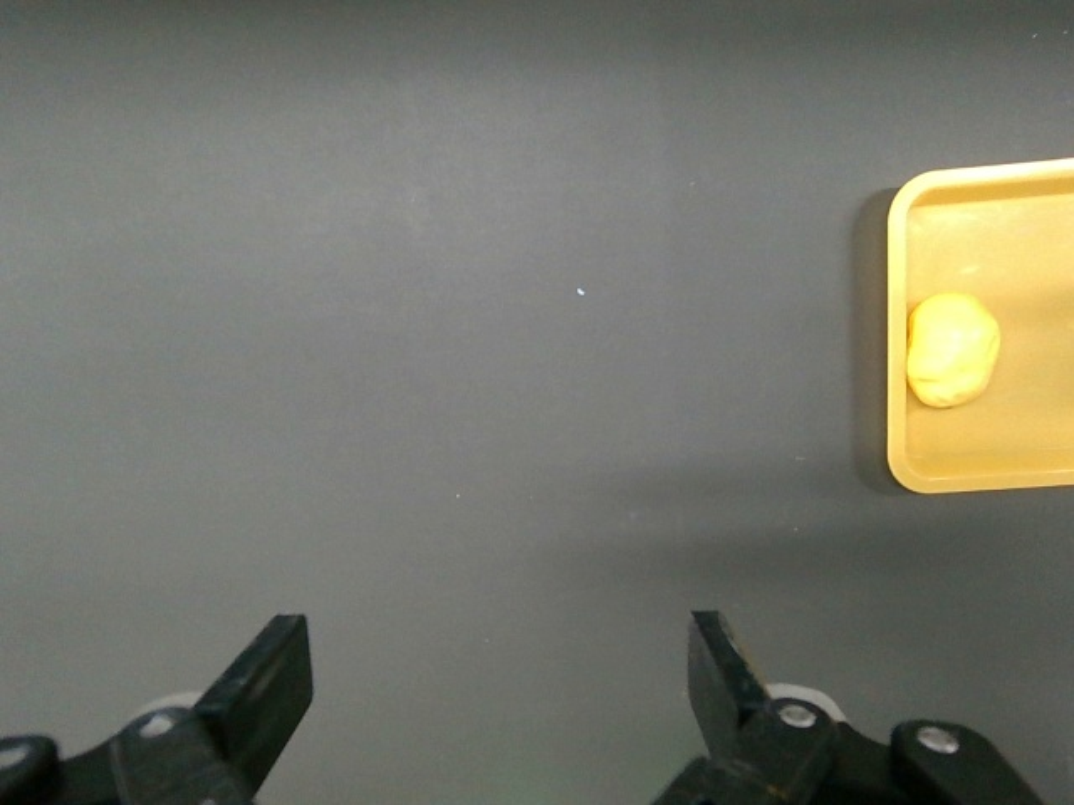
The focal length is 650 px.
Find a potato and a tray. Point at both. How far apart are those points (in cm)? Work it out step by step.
Potato: pixel (955, 351), depth ≈ 50.6 cm
Tray: pixel (982, 478), depth ≈ 54.7 cm
Offset in the image plane ≈ 11.6 cm
Depth offset = 54.7 - 50.6 = 4.1 cm
Total distance = √(offset in the image plane² + depth offset²) = √(11.6² + 4.1²) = 12.3 cm
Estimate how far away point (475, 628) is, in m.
0.622
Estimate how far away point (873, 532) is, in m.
0.587
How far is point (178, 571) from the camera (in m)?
0.628
